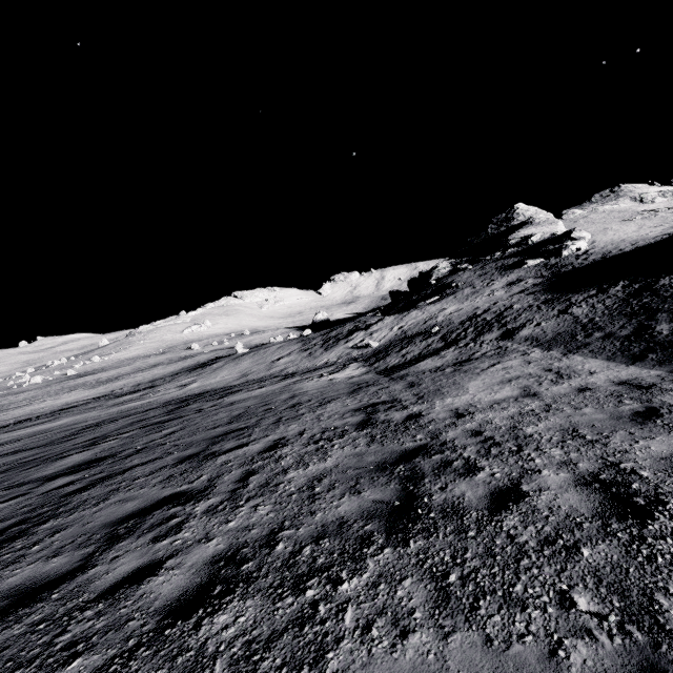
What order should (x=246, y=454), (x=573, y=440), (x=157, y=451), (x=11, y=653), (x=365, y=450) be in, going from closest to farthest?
(x=11, y=653) < (x=573, y=440) < (x=365, y=450) < (x=246, y=454) < (x=157, y=451)

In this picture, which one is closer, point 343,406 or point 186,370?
point 343,406

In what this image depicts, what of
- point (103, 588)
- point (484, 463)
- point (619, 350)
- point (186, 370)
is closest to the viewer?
point (103, 588)

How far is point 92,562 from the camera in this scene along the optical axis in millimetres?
4137

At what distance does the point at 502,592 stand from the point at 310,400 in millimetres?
9849

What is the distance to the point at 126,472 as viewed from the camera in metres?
7.68

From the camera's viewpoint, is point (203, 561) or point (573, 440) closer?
point (203, 561)

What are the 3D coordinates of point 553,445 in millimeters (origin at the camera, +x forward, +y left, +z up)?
(4938, -3186, -1597)

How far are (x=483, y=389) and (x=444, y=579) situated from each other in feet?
23.9

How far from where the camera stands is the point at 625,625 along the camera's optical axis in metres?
2.07

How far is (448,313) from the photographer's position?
26.7 meters

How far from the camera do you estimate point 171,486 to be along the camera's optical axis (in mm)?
6152

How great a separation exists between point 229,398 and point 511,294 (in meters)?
22.2

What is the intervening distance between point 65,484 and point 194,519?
212 inches

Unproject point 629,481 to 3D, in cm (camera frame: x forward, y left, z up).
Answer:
(365, -317, -157)

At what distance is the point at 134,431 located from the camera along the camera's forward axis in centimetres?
1283

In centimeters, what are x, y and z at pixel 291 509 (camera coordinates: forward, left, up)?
(446, 59, -229)

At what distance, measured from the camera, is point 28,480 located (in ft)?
29.2

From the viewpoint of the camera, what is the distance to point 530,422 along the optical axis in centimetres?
616

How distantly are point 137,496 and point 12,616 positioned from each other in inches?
104

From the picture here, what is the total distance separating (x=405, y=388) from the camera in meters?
11.4

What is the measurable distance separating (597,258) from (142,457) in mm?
37176

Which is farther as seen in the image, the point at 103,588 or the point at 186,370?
the point at 186,370
